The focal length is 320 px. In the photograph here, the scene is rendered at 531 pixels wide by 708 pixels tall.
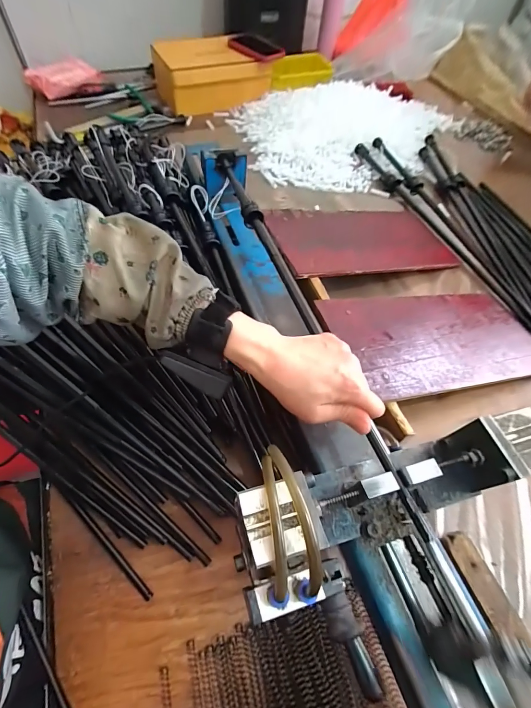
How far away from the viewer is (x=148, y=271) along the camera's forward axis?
0.841ft

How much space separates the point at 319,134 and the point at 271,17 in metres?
0.44

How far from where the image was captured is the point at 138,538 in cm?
32.5

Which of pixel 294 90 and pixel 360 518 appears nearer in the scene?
pixel 360 518

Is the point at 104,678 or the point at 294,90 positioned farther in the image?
the point at 294,90

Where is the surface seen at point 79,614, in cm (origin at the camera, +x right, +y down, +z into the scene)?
(-19.1, 26.7, 28.8)

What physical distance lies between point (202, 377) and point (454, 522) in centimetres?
34.6

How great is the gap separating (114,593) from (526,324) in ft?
2.34

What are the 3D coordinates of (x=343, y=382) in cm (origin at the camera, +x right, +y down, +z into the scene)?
(6.3, 2.7, 27.9)

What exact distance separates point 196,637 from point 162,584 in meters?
0.06

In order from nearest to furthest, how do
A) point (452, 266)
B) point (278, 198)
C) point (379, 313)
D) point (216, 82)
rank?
point (379, 313) → point (452, 266) → point (278, 198) → point (216, 82)

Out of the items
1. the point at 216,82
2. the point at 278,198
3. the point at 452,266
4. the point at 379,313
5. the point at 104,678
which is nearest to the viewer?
the point at 104,678

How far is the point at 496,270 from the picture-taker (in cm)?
65.6

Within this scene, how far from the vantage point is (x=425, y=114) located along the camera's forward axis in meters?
0.95

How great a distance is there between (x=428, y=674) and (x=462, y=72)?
1.62 m

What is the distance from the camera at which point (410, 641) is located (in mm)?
248

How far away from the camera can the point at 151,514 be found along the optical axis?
34.1cm

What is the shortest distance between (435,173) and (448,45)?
1.095ft

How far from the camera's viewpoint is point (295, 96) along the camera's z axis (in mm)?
897

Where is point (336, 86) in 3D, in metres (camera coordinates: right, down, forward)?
(0.172, -0.677, 0.916)

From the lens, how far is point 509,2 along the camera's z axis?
1.39 meters

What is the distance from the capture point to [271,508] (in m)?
0.23

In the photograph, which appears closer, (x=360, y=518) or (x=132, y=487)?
(x=360, y=518)
